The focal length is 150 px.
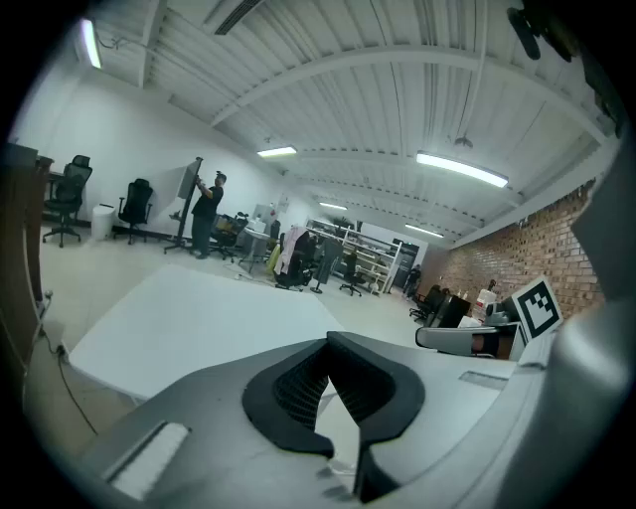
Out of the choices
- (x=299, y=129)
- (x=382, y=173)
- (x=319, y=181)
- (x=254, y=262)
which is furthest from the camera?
(x=319, y=181)

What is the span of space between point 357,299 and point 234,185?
4.172 metres

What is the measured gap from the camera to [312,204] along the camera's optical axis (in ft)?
18.057

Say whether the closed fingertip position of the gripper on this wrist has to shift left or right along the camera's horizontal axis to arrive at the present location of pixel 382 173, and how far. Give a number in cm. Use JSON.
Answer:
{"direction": "right", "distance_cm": 124.1}

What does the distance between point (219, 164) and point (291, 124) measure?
6.319 ft

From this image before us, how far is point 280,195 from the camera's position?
442.9cm

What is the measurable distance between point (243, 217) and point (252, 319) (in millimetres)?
3343

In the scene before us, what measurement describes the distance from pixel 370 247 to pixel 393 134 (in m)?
3.302

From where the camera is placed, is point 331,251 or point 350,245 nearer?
point 331,251

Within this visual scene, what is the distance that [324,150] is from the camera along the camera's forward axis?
2622 mm

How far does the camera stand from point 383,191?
338.0cm

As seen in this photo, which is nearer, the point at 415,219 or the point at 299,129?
the point at 299,129

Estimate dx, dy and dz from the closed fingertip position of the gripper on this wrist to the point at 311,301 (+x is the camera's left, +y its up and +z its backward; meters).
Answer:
(0.054, -0.193, -0.671)

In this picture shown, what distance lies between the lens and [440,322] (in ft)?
6.732

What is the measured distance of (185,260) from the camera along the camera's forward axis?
78.90 inches

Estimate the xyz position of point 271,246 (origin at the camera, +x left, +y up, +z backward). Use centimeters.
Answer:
(135.8, 27.7, -408.4)

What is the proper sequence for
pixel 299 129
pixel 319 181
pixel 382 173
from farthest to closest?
pixel 319 181 → pixel 382 173 → pixel 299 129

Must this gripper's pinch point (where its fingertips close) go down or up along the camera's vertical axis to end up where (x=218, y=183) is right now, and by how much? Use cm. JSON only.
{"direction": "up", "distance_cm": 139.0}

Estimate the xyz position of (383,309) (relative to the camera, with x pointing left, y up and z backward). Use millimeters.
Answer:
(-1539, -1319, -3390)

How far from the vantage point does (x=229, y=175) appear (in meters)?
3.007

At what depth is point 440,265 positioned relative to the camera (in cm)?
416.7

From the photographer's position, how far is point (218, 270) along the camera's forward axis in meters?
2.235

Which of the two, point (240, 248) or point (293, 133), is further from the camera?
point (240, 248)

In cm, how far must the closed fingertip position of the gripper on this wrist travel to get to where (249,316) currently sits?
46.9

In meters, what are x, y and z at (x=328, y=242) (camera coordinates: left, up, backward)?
(-0.163, 0.271, -2.909)

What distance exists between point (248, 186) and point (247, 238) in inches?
54.87

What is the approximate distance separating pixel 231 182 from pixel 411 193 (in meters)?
4.215
